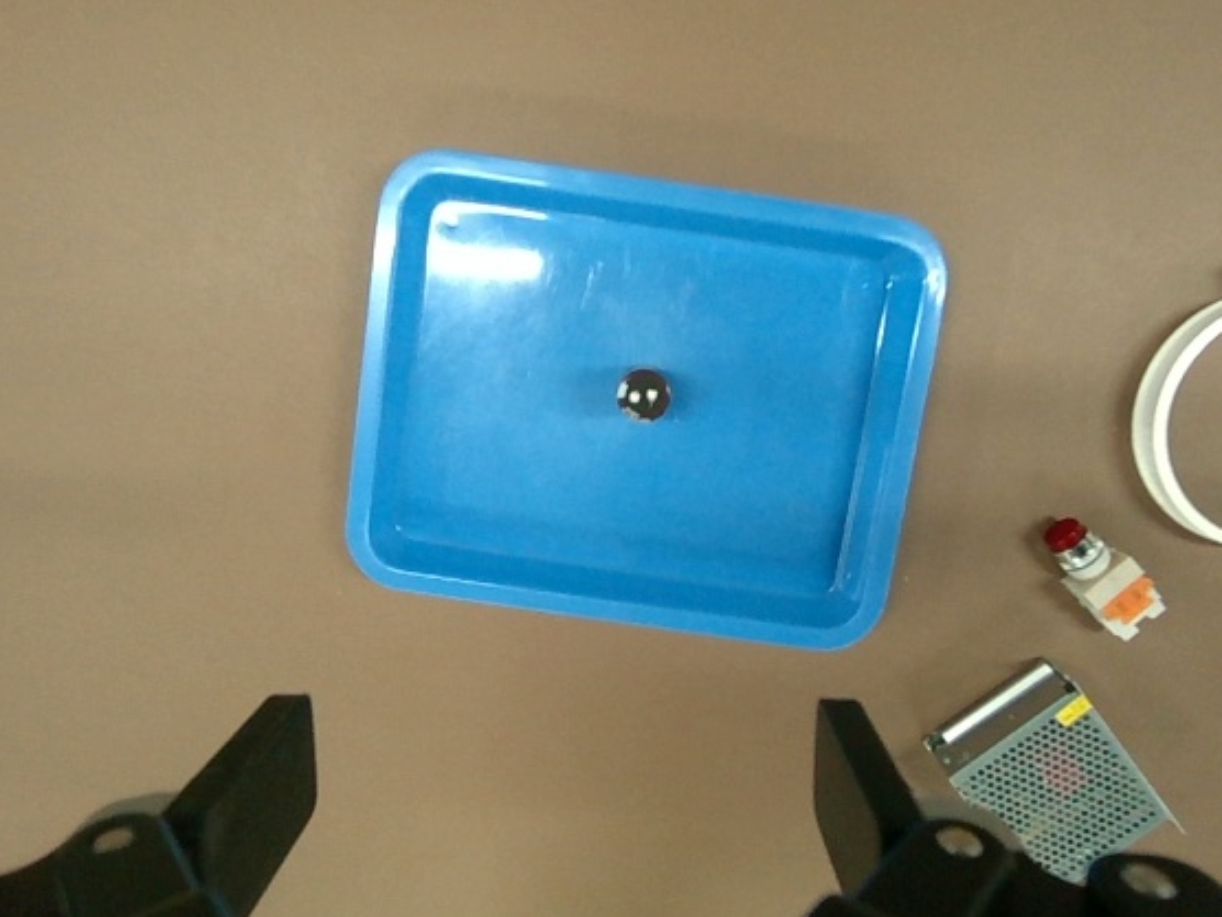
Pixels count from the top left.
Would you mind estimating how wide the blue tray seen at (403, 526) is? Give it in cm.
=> 33.4 centimeters
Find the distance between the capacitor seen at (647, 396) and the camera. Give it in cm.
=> 48.4 centimeters
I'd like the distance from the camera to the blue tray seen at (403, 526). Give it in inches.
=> 21.5 inches
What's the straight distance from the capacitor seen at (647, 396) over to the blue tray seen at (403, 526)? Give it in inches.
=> 7.3 inches
